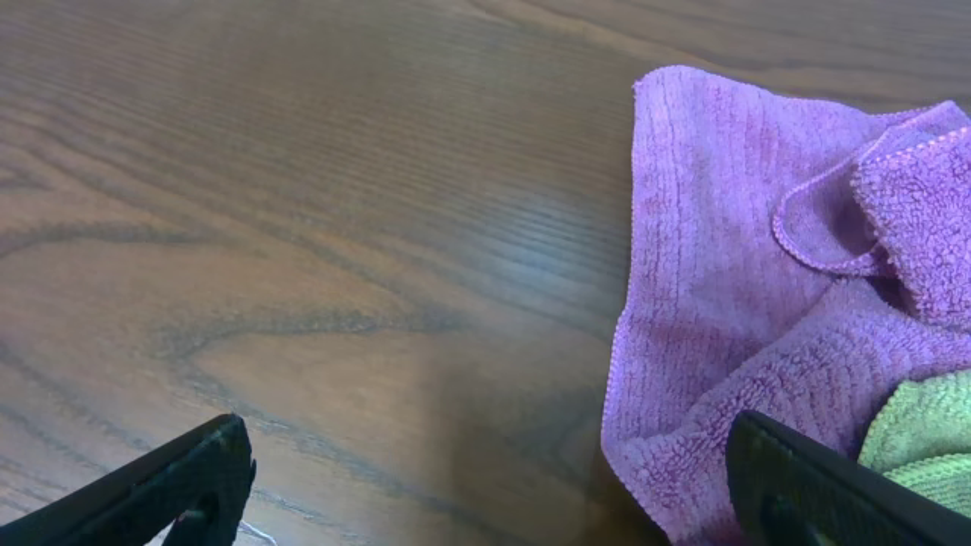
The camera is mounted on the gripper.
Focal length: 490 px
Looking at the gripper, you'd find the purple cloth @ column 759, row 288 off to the right in this shot.
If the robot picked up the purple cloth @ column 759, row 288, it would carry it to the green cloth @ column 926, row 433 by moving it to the right in the frame.
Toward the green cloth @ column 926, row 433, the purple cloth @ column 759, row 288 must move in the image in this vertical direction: down.
